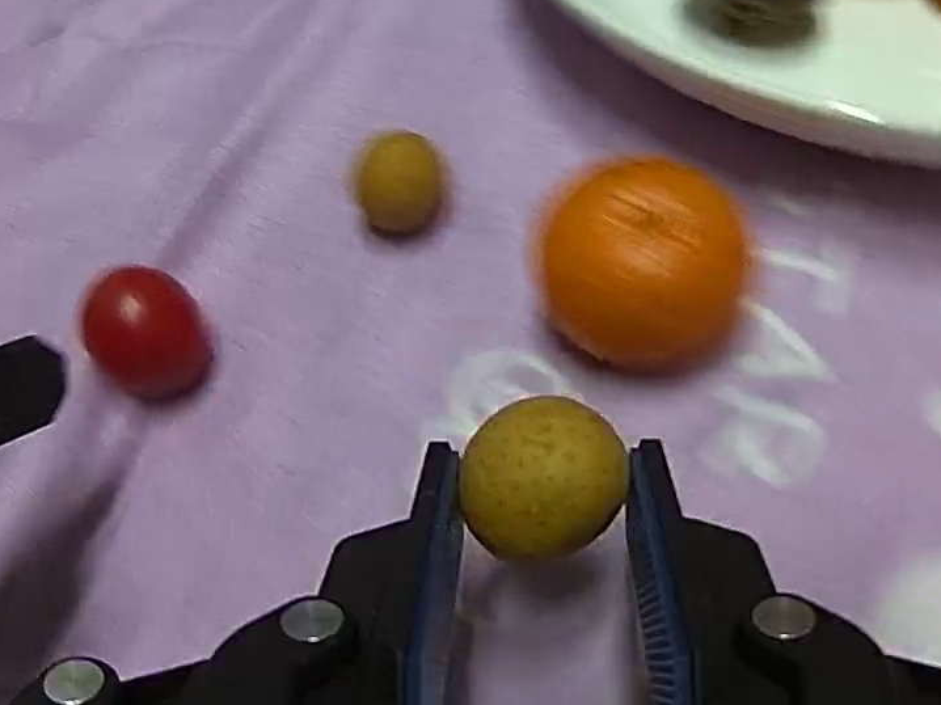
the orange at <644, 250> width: 4.1 centimeters.
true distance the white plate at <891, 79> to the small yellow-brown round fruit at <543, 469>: 15.9 centimeters.
